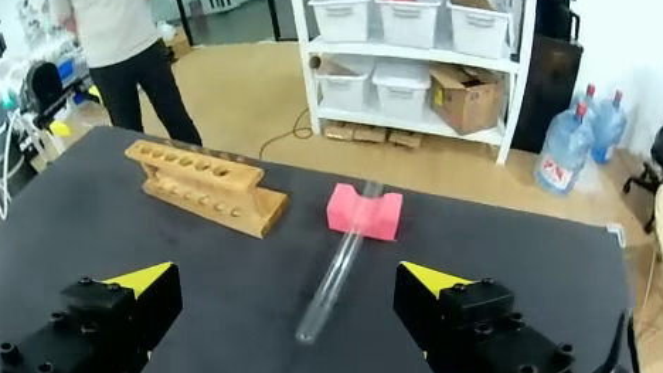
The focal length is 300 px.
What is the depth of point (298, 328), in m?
0.262
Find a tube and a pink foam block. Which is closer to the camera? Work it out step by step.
Tube: at (318, 314), depth ≈ 27.1 cm
Pink foam block: at (380, 220), depth ≈ 31.4 cm
Compare the depths: 27.1 < 31.4
Answer: tube
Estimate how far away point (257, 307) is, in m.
0.286
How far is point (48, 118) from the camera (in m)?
0.412
